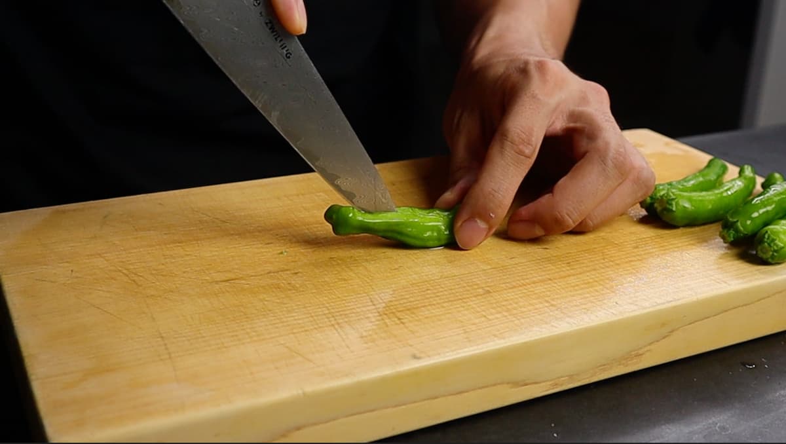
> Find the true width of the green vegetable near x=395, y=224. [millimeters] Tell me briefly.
Roughly 16 mm.
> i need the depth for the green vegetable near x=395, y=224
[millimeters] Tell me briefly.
Roughly 623 mm.
